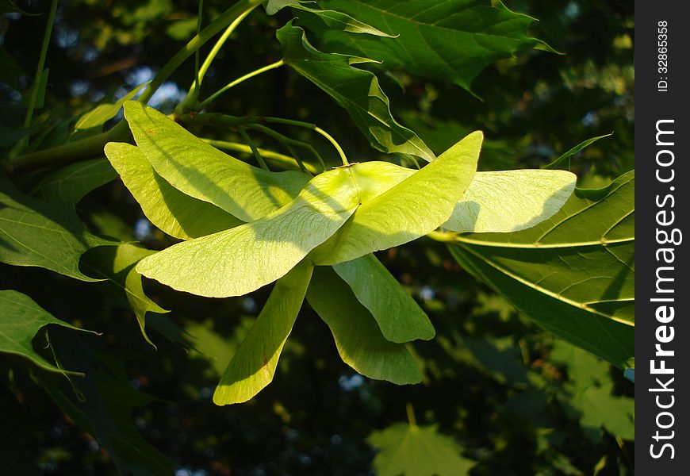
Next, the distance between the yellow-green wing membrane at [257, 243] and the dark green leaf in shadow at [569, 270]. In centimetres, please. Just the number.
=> 11
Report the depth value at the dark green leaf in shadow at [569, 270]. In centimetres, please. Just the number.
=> 29
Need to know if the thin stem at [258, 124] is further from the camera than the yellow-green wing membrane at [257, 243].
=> Yes
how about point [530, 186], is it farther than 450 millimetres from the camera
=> No
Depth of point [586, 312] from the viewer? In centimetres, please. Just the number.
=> 29
